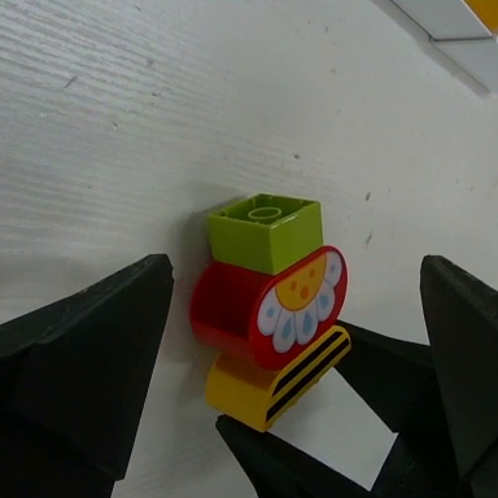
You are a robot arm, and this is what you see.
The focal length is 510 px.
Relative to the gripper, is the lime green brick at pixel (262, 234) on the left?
yes
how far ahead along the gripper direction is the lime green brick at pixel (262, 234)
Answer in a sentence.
The approach depth from the fingertips to the lime green brick at pixel (262, 234) is about 24 millimetres.
